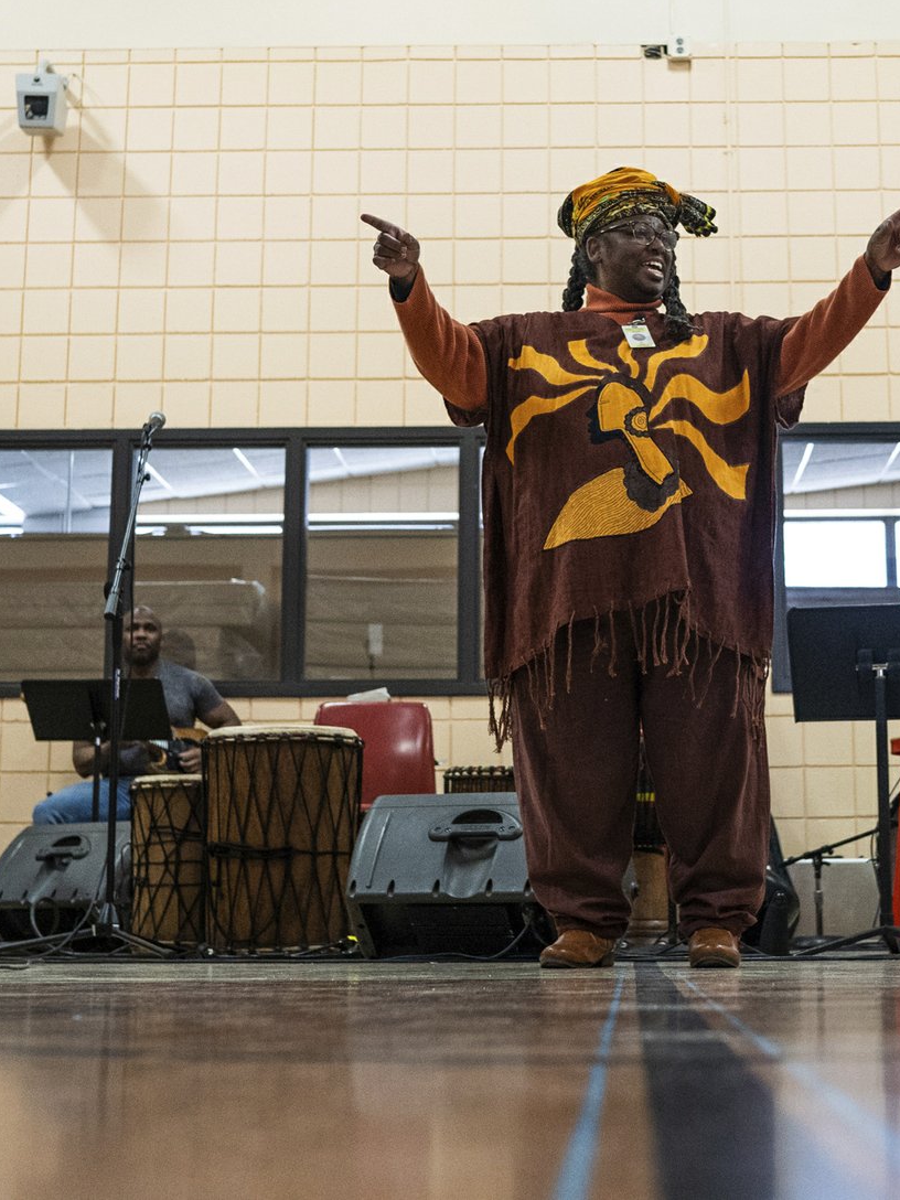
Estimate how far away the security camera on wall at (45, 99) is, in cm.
755.5
